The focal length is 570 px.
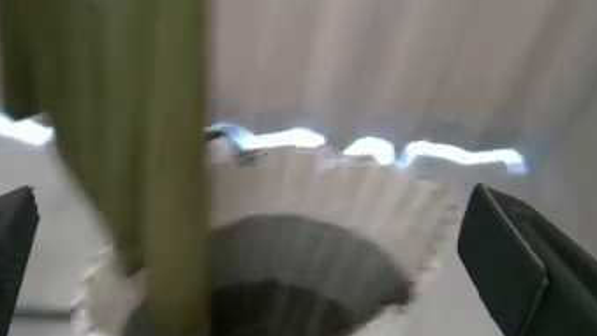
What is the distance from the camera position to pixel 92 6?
0.531 meters

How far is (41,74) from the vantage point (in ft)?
2.246

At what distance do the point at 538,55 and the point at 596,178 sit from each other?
1.227ft

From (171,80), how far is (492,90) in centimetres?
132.2

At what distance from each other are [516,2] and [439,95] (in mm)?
284

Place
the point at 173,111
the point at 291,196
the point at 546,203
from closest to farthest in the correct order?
the point at 173,111 < the point at 291,196 < the point at 546,203

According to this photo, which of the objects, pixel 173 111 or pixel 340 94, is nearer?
pixel 173 111

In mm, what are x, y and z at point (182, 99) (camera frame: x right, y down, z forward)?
(-101, -59, 488)

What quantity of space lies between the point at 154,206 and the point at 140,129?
83 millimetres

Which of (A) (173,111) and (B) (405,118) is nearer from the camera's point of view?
(A) (173,111)

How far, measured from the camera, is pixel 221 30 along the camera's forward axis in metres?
1.397

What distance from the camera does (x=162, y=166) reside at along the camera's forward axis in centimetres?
53.2

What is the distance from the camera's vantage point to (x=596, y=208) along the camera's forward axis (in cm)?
135.0

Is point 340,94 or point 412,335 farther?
point 340,94

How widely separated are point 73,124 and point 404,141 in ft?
3.959

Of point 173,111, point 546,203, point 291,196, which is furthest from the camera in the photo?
point 546,203

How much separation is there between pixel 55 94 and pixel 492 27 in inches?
45.42

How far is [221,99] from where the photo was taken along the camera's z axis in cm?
153.4

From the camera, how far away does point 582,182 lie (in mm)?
1412

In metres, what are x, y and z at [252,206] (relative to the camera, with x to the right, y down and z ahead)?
(-0.077, 0.063, 0.924)

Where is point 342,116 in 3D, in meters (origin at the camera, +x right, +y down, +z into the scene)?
(0.114, -0.139, 1.633)

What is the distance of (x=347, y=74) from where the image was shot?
154.0 centimetres

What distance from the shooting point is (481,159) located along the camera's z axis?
1794mm
